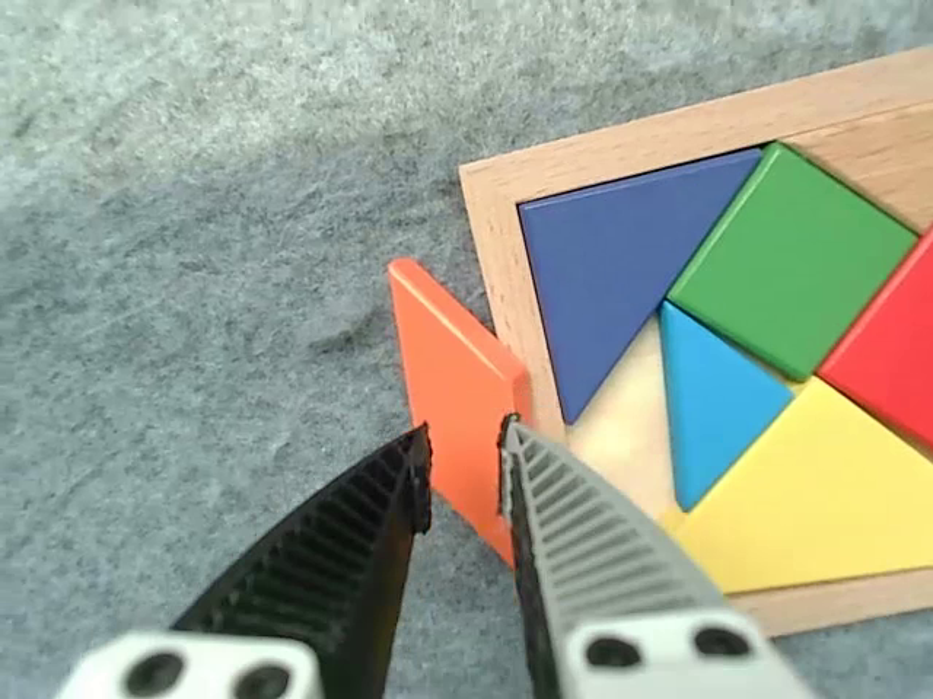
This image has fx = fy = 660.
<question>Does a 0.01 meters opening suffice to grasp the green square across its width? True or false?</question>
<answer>false</answer>
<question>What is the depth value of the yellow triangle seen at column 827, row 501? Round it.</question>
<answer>0.14 meters</answer>
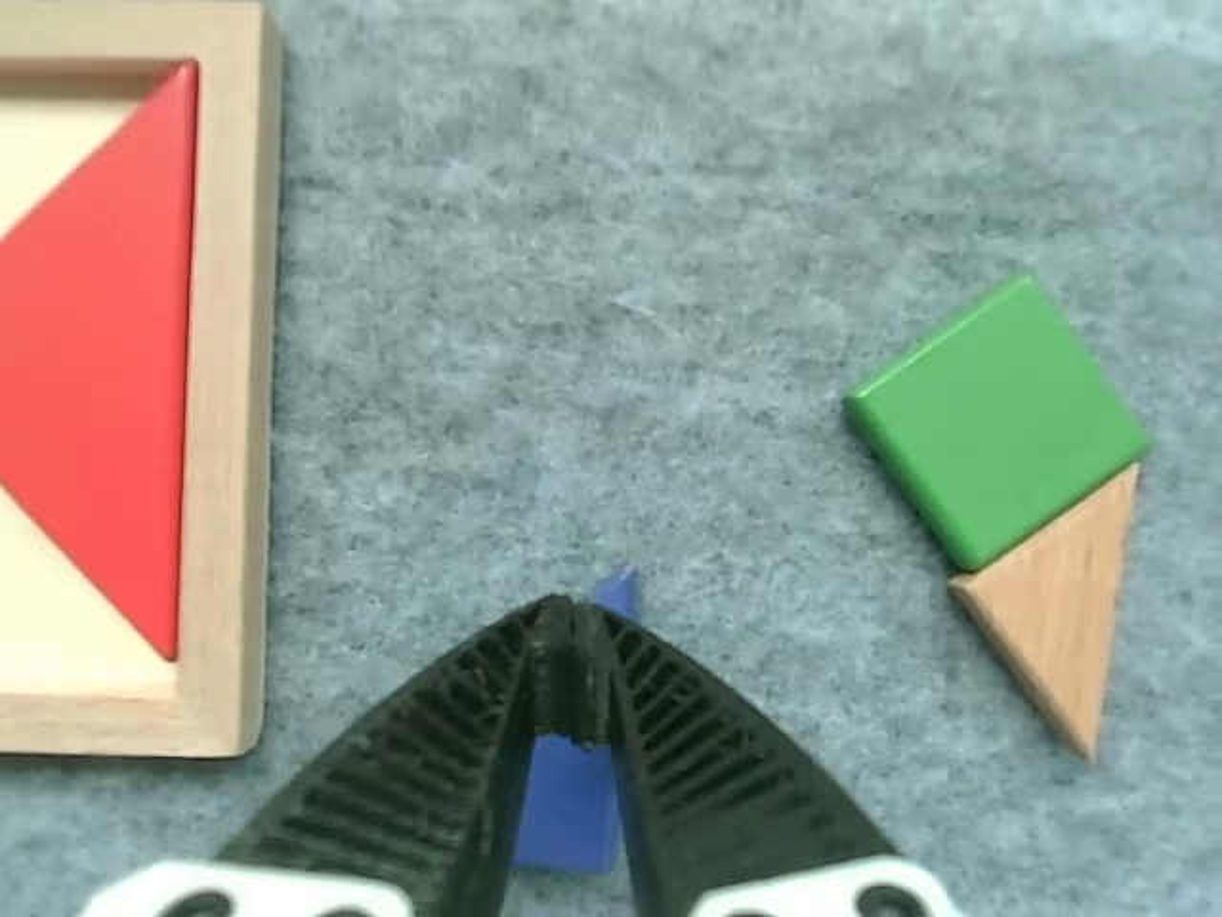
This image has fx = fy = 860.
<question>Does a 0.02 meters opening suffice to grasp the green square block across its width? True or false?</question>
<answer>false</answer>
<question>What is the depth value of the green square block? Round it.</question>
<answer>0.14 meters</answer>
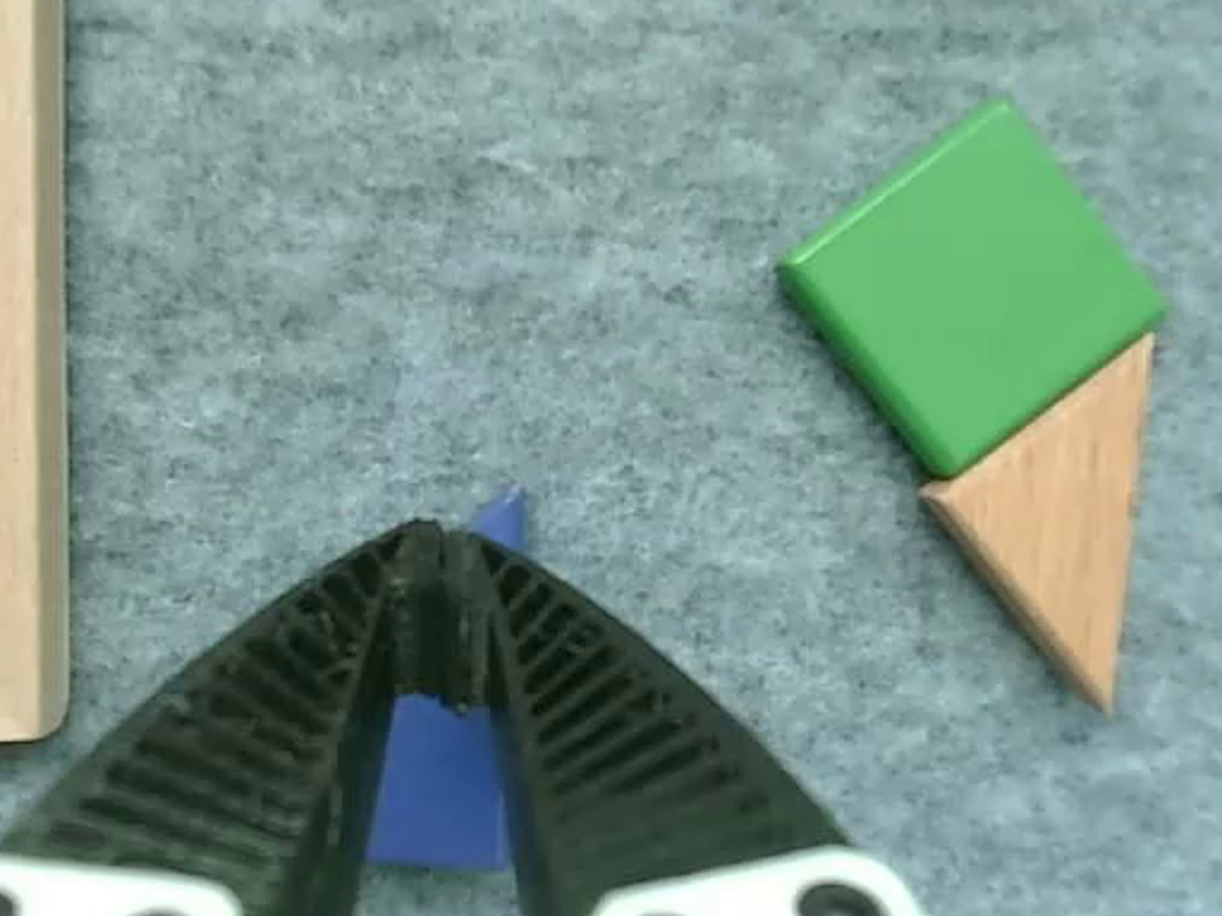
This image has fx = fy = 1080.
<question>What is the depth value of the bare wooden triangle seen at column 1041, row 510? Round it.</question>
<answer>0.13 meters</answer>
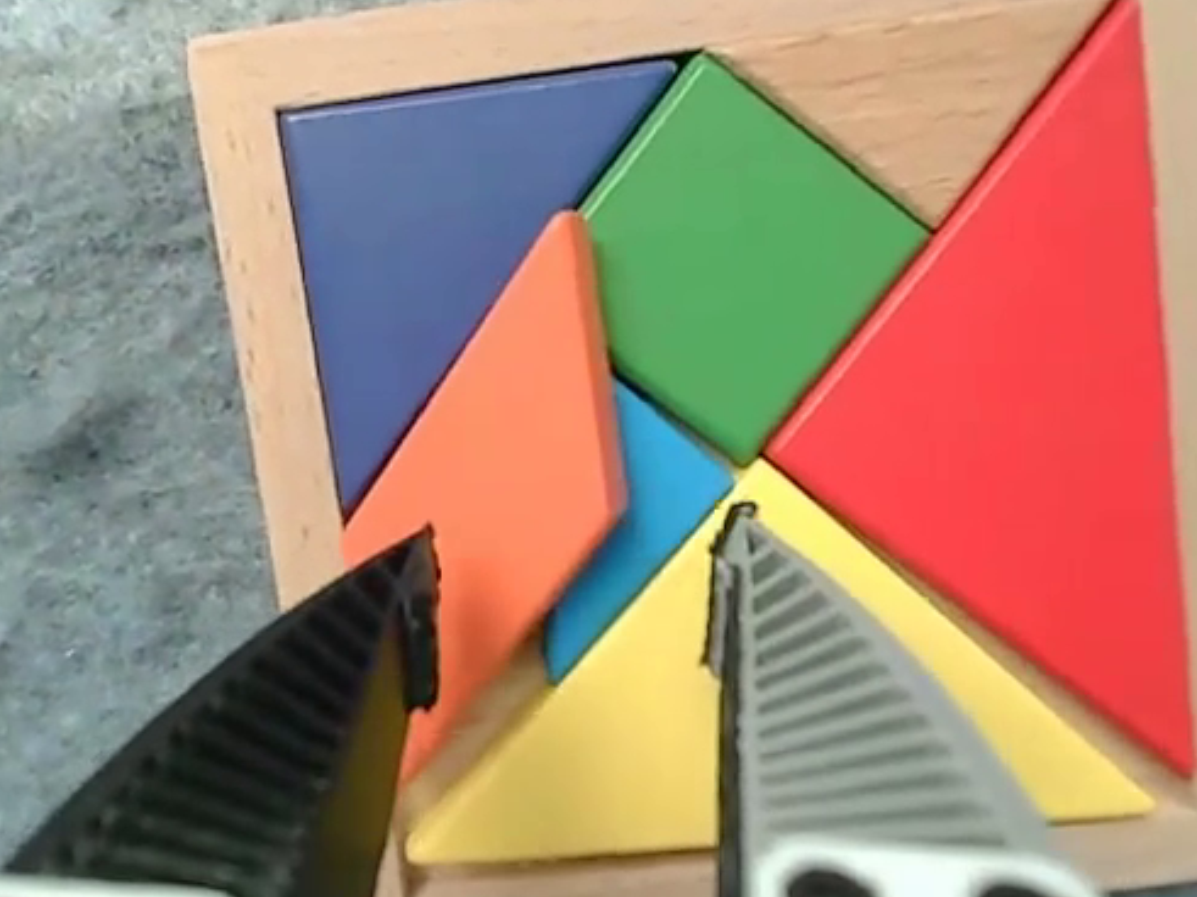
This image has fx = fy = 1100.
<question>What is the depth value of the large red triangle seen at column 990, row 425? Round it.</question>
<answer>0.13 meters</answer>
